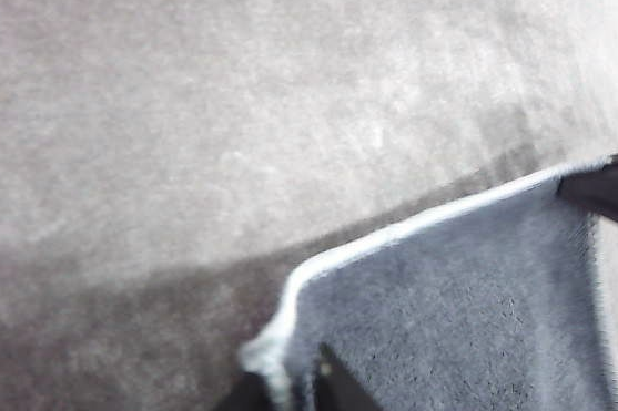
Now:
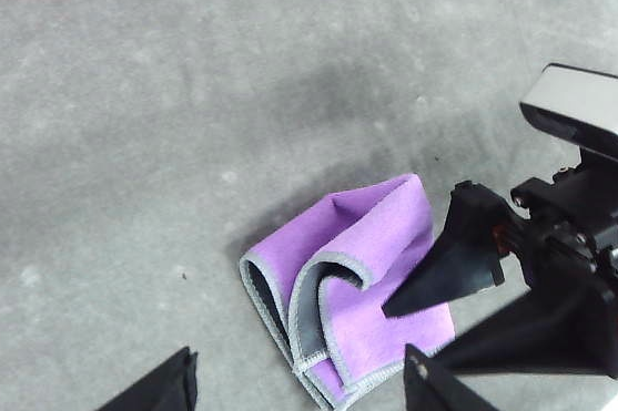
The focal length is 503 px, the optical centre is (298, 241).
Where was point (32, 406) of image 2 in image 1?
out of view
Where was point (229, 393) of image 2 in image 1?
out of view
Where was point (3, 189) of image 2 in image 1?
out of view
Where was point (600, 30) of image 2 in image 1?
out of view
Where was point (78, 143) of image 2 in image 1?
out of view
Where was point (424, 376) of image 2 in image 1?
on the gripper
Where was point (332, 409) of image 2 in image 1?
out of view
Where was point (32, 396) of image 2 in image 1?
out of view
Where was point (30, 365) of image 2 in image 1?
out of view
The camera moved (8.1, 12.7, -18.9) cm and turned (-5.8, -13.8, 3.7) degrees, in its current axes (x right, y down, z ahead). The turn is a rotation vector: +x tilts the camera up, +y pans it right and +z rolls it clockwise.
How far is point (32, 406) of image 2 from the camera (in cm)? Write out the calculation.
Match in image 1: out of view, so can't triangulate
Depth by eye ≈ 26.2 cm
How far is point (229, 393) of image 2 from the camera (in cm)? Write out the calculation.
Match in image 1: out of view, so can't triangulate
Depth by eye ≈ 30.5 cm
